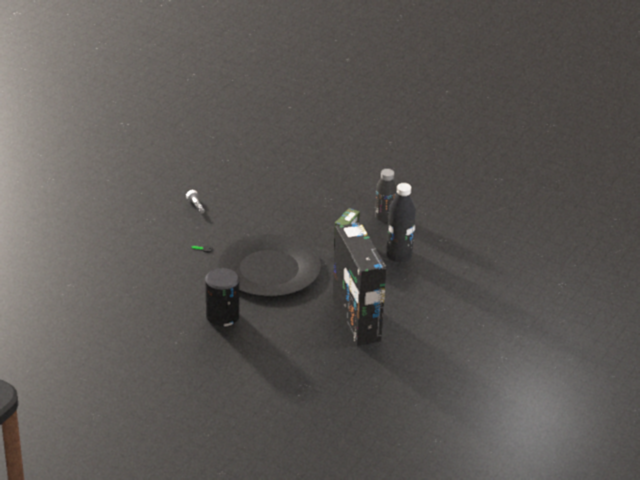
How far from the camera would you say the can at (222, 297) is, in m? No need to be exact. Digits only.
=> 3.4
I'm trying to tell which is farther from the camera, pixel (64, 66) or the box at (359, 283).
=> pixel (64, 66)
Which object, pixel (275, 244) or pixel (179, 82), has more distance to the camera?
=> pixel (179, 82)
Using depth, how far is the box at (359, 283) from the bottle at (385, 194), in m? No need to be exact. Digits only.
=> 0.5
Is the bottle at (385, 194) less than 8.3 metres out from the lens? Answer yes or no.
=> yes
